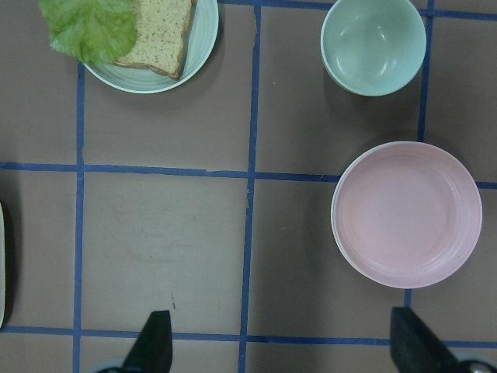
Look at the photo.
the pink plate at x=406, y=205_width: 20 cm
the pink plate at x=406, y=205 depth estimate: 51 cm
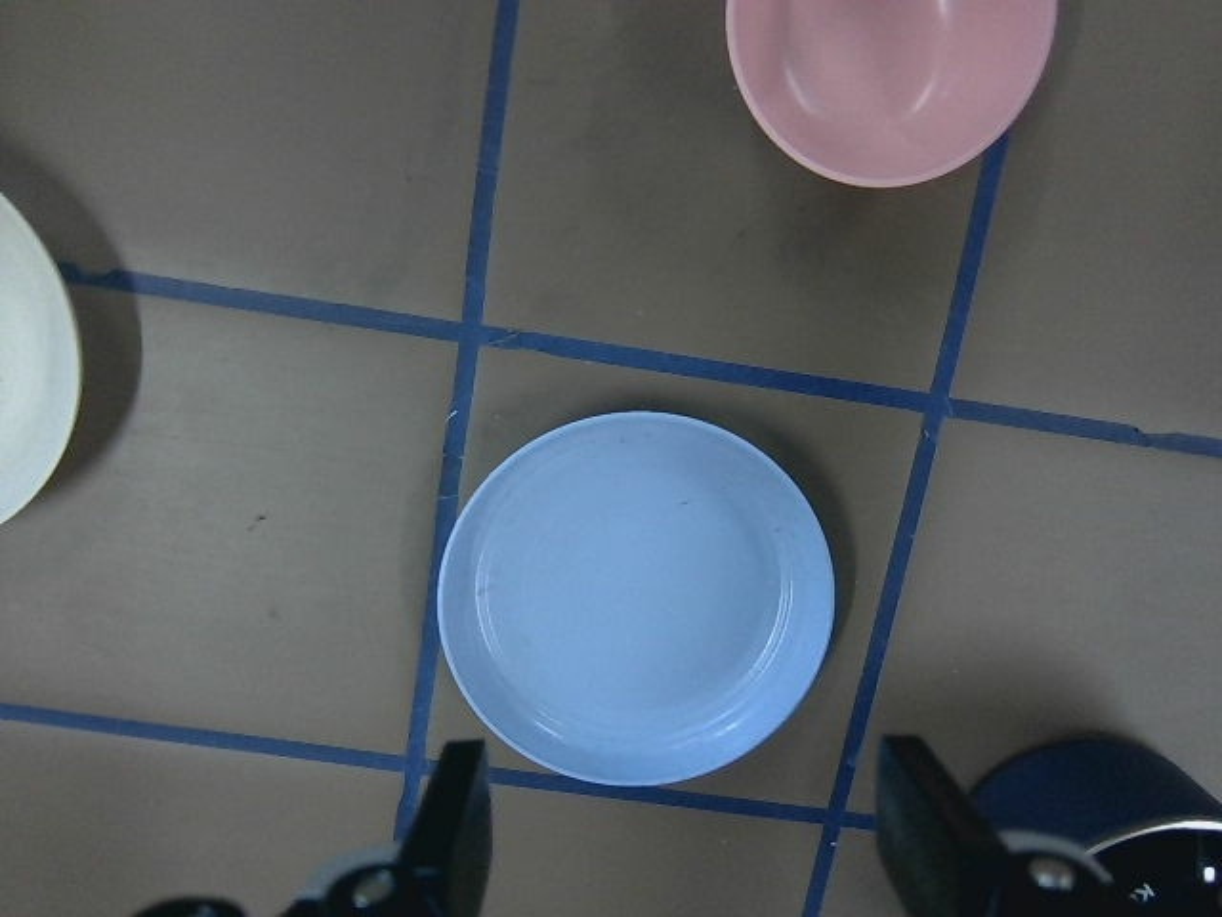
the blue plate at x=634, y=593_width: 20 cm
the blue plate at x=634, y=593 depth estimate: 46 cm
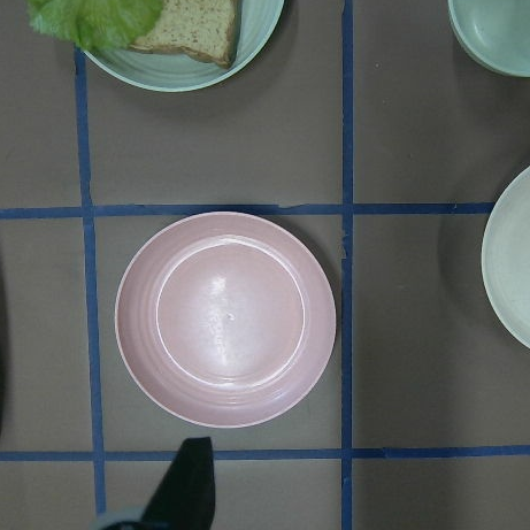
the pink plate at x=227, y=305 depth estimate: 51 cm
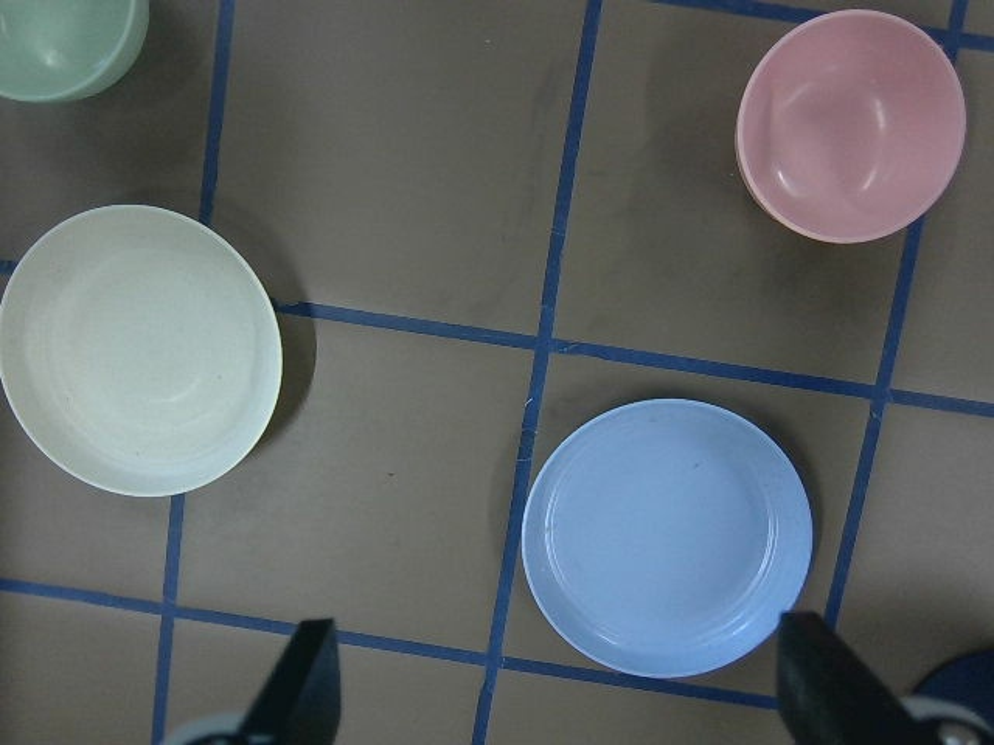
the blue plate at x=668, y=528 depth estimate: 51 cm
